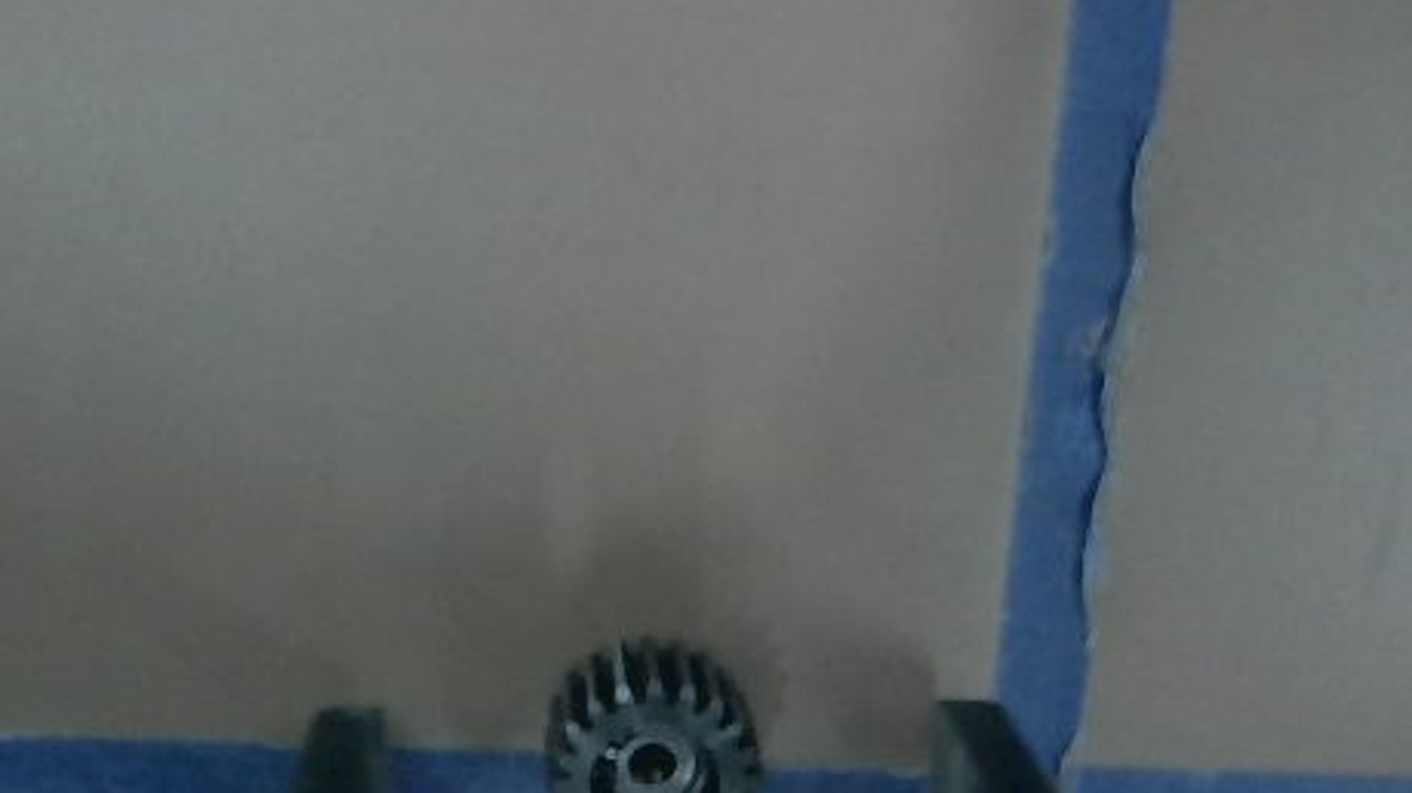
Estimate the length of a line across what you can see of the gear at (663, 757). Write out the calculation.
True size ≈ 2.2 cm
Edge pixels: (549, 757), (758, 757)
Size in pixels = 758 − 549 = 209 px
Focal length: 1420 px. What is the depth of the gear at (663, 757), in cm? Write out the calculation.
Depth = focal length × true size / size in pixels = 1420 × 2.2 / 209 = 14.9 cm
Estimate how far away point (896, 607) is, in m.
0.153
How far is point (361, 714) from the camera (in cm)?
15.1
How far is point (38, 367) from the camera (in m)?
0.146
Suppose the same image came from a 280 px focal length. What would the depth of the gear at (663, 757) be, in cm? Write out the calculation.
Depth = focal length × true size / size in pixels = 280 × 2.2 / 209 = 2.9 cm
